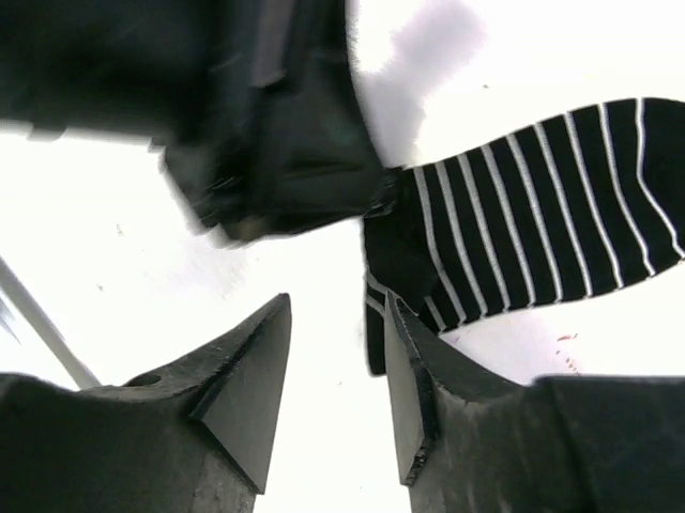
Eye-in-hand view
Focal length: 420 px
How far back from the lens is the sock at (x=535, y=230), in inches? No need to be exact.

8in

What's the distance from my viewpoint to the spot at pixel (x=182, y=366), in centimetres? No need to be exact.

9cm

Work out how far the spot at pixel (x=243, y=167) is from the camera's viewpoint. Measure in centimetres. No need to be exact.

12cm

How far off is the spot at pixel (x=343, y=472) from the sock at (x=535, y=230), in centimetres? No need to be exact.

16cm

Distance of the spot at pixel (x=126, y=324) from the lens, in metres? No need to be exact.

0.26m

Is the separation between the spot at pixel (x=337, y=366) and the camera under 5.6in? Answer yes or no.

no

